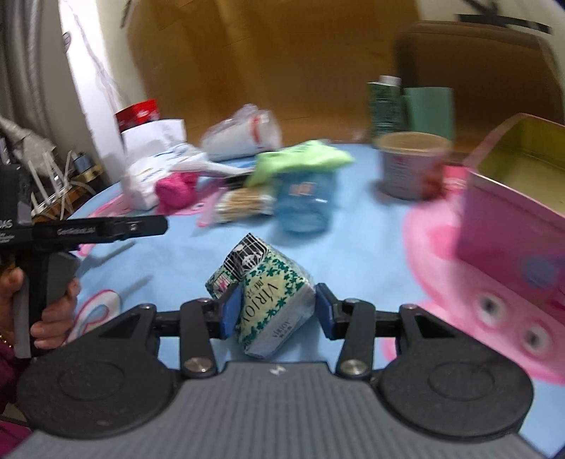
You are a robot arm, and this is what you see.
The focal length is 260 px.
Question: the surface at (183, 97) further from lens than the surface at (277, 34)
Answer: yes

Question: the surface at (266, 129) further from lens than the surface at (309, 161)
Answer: yes

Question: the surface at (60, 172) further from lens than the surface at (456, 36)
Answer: yes

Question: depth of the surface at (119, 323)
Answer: The depth is 7 cm.

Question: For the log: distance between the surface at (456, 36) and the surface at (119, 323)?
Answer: The distance is about 56 cm.

